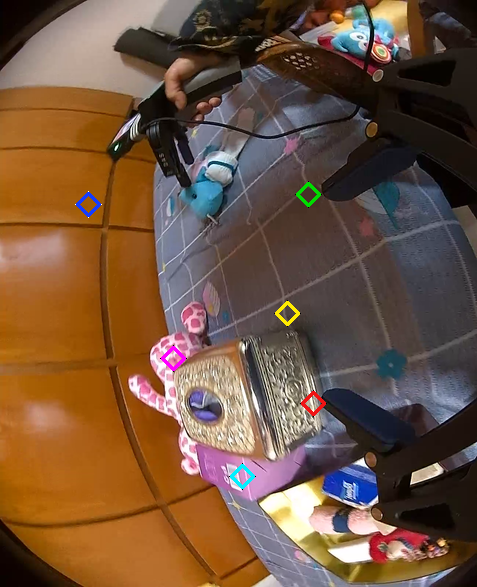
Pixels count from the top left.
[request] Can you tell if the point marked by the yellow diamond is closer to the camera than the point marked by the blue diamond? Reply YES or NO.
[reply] YES
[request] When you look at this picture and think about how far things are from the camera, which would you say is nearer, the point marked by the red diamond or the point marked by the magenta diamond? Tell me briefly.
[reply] The nearer one is the point marked by the red diamond.
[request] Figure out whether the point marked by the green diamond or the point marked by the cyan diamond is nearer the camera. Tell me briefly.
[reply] the point marked by the cyan diamond
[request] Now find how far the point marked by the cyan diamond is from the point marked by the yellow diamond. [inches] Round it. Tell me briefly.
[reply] Close to 8 inches.
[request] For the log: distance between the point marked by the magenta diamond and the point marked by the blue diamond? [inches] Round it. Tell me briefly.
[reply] Roughly 23 inches in a straight line.
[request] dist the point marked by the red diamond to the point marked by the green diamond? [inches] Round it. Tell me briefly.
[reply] 9 inches or so.
